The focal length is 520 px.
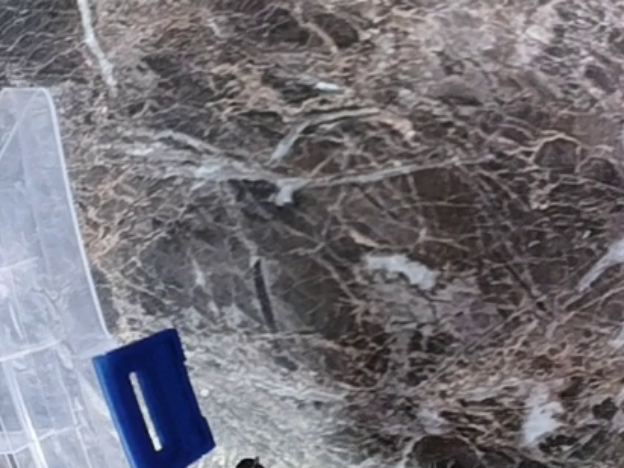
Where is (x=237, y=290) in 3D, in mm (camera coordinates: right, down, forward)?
(-17, 13, 120)

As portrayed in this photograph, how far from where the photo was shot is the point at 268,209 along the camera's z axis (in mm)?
117

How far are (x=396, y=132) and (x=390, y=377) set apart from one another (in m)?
0.054

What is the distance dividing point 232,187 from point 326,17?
45mm

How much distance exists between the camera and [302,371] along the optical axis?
0.382 ft

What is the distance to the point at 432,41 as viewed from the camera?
10.6 cm

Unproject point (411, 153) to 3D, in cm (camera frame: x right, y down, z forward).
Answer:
(2.1, -1.7, 10.8)

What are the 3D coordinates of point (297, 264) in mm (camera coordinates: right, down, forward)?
(-3, 7, 116)

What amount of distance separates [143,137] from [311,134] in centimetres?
4.4

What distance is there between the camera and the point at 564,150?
3.93 inches

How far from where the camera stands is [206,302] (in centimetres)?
12.2

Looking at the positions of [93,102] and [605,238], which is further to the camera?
[93,102]

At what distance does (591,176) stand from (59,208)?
0.435 feet

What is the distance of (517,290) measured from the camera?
0.340 feet

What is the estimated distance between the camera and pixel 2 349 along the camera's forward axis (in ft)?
0.435

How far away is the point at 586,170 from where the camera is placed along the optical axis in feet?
0.324

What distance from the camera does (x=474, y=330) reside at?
0.106m

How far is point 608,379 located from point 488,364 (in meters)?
0.028

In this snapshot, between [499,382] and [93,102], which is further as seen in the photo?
[93,102]

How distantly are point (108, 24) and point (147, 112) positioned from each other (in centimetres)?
3.0
